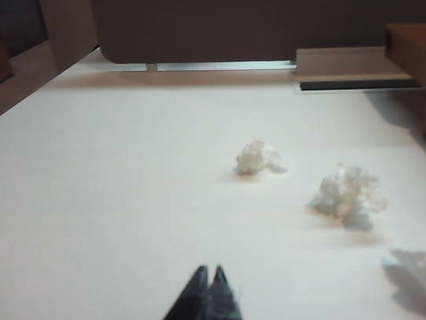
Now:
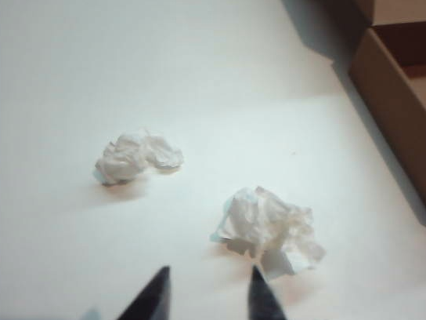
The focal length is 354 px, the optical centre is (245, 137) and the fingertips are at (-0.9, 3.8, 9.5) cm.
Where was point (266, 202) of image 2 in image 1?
[345, 170]
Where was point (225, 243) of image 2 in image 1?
[315, 209]
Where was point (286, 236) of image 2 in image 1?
[358, 192]
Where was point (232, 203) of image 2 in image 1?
[322, 181]
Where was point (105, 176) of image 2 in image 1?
[240, 164]
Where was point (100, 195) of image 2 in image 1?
[233, 178]
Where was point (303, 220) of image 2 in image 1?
[371, 184]
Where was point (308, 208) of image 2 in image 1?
[375, 177]
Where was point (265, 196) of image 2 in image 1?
[344, 167]
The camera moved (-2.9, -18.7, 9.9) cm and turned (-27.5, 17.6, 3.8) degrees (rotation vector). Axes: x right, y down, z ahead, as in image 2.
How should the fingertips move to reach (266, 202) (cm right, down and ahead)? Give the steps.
Match in image 1: (345, 170)
Lens distortion: small
Without the rotation = (345, 170) rotated by (27.5, -17.6, -3.8) degrees = (231, -10)
Disparity in y = -10 - 202 = -212 px
Pixels from centre = -10 - 137 = -147 px
Depth = (focal length · move down - pixels from centre · move ahead) / disparity = (354 · (-18.7) - (-147) · 9.9) / (-212) = (-6619.8 - (-1455.3)) / (-212) = -5164.5 / (-212) = 24.4 cm
Right of the camera = (x - centre x) · depth / focal length = (266 - 245) · 24.4 / 354 = 1.4 cm
Down from the camera = (y - centre y) · depth / focal length = (202 - 137) · 24.4 / 354 = 4.5 cm
From the fingertips = (right, down, depth) - fingertips = (1.4, 4.5, 24.4) - (-0.9, 3.8, 9.5) = (2.3, 0.7, 14.9) cm
Between the fingers? no
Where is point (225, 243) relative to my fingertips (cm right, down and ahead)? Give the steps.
Match in image 1: (315, 209)
Lens distortion: small
Without the rotation = (315, 209) rotated by (27.5, -17.6, -3.8) degrees = (202, 33)
Disparity in y = 33 - 243 = -210 px
Pixels from centre = 33 - 137 = -104 px
Depth = (focal length · move down - pixels from centre · move ahead) / disparity = (354 · (-18.7) - (-104) · 9.9) / (-210) = (-6619.8 - (-1029.6)) / (-210) = -5590.2 / (-210) = 26.6 cm
Right of the camera = (x - centre x) · depth / focal length = (225 - 245) · 26.6 / 354 = -1.5 cm
Down from the camera = (y - centre y) · depth / focal length = (243 - 137) · 26.6 / 354 = 8.0 cm
From the fingertips = (right, down, depth) - fingertips = (-1.5, 8.0, 26.6) - (-0.9, 3.8, 9.5) = (-0.6, 4.2, 17.1) cm
Between the fingers? no
